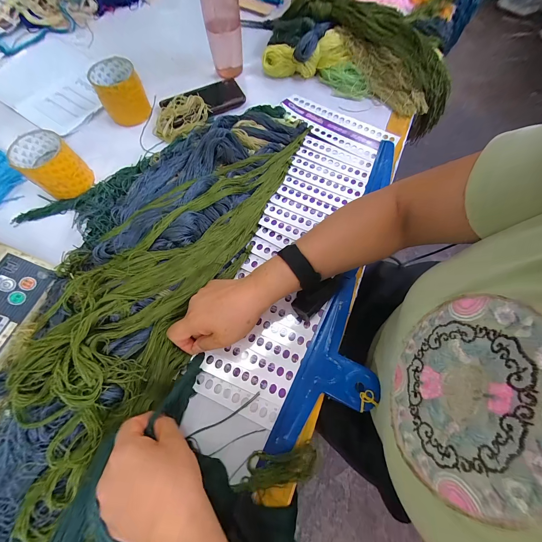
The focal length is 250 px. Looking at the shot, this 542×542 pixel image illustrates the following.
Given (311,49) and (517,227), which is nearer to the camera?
(517,227)

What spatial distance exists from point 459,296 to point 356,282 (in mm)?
183

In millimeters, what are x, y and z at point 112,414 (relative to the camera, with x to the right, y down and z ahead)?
(-183, 166, 293)

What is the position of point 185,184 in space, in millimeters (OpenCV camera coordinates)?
(-133, -136, 396)

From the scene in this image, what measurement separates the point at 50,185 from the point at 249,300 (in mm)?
398

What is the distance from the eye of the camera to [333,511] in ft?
2.589

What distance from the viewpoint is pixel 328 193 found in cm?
45.1

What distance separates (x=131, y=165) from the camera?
1.588 feet

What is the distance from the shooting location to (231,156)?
412mm

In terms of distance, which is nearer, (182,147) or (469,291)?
(469,291)

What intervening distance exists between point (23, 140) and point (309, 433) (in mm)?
621

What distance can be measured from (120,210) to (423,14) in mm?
832

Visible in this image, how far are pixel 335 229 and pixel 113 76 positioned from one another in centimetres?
54.3

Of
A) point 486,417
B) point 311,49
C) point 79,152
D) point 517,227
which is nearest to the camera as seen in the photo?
point 486,417

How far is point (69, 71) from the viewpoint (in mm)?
579

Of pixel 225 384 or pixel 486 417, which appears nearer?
pixel 486 417

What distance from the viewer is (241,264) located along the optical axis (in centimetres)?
40.0

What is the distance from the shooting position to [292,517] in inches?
11.37

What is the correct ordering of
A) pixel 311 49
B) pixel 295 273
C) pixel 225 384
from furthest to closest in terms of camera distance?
pixel 311 49 → pixel 225 384 → pixel 295 273

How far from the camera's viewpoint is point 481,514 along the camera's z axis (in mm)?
155

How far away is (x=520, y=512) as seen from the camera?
0.138 meters

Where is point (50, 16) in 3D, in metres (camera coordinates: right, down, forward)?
(-0.556, -0.644, 0.640)

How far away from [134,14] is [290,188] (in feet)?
2.360
